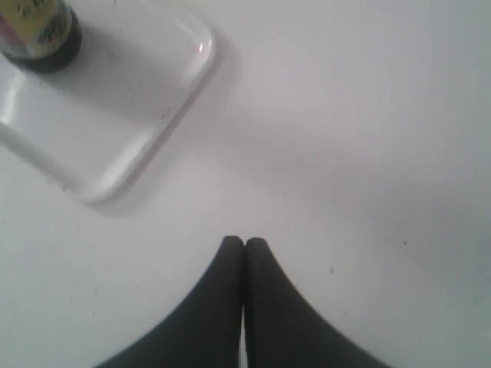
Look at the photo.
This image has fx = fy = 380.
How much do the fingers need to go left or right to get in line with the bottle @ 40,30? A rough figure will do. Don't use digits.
six inches to the left

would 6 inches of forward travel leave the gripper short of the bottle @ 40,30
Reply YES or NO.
YES

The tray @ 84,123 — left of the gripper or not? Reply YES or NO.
YES

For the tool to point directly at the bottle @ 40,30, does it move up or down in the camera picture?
up

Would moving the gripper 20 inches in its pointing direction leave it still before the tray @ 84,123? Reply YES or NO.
NO

